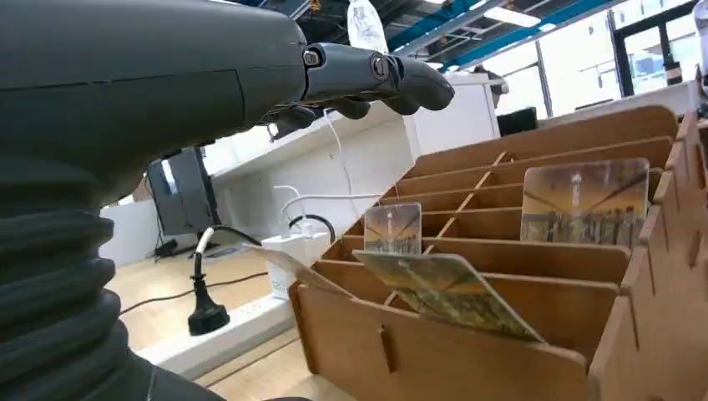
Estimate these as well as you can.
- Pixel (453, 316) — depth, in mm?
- 145 mm
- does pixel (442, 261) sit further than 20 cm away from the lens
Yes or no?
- no
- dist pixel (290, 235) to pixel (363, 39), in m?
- 0.420 m
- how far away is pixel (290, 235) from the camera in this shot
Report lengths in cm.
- 39.3 cm
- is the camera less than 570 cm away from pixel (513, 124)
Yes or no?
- yes
